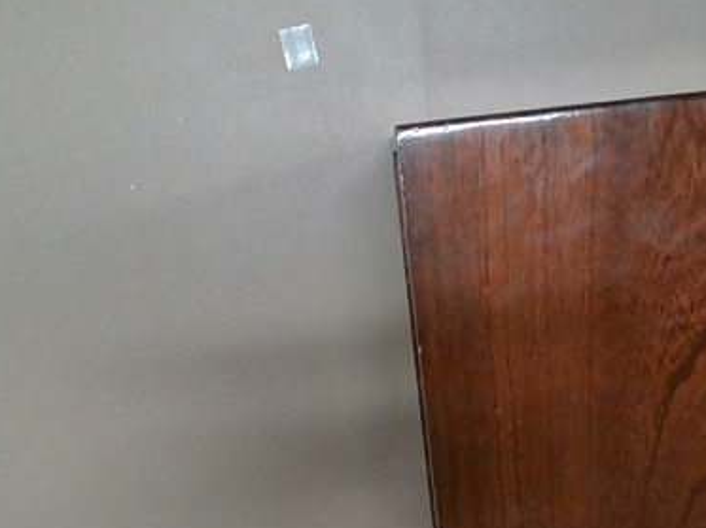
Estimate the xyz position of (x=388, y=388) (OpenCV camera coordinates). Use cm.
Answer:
(3.0, 10.2, 59.2)

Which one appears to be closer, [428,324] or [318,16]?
[428,324]

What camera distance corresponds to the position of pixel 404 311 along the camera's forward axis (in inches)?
22.94

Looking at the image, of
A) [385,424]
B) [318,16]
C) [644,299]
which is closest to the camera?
[644,299]

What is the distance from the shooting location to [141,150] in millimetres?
574

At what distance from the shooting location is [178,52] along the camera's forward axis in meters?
0.564

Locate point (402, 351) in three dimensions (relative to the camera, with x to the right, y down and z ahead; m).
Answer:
(0.040, 0.071, 0.587)

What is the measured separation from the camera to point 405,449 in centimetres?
59.8

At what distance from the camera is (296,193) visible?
1.887 feet

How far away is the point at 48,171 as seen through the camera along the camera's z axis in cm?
57.7

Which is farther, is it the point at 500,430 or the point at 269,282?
the point at 269,282

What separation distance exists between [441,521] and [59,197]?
0.386 m

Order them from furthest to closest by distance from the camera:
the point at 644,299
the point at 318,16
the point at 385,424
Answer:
1. the point at 385,424
2. the point at 318,16
3. the point at 644,299

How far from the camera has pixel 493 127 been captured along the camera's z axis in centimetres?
35.9

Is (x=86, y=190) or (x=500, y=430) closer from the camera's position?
(x=500, y=430)

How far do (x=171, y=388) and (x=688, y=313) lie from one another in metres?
0.401

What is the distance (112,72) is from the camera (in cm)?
56.7

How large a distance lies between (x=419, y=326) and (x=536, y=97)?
10.50 inches

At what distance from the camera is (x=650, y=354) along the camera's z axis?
37.2 cm

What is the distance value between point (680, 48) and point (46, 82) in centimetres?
47.7

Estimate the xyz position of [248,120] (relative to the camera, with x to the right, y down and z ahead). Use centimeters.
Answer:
(-7.8, -10.8, 56.9)

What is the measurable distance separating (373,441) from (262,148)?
0.251 metres

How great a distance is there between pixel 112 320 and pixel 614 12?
0.453 m
